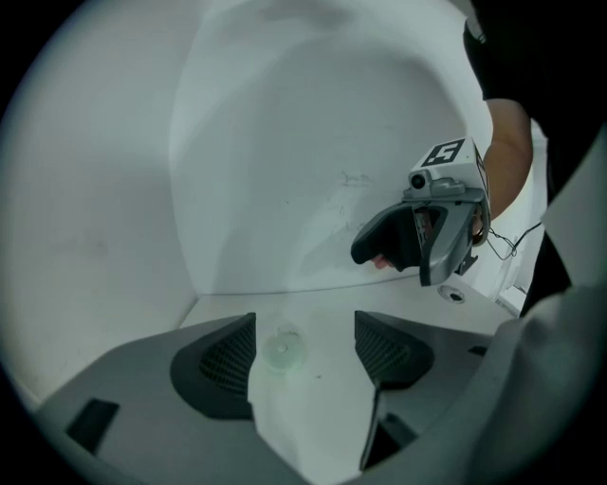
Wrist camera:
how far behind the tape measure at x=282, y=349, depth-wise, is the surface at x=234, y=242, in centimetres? 4.4 cm.
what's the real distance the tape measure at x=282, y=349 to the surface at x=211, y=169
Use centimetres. 28.6 cm.
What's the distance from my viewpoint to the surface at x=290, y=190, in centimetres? 20.8 cm.
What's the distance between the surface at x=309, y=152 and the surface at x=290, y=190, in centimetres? 6.6 cm.
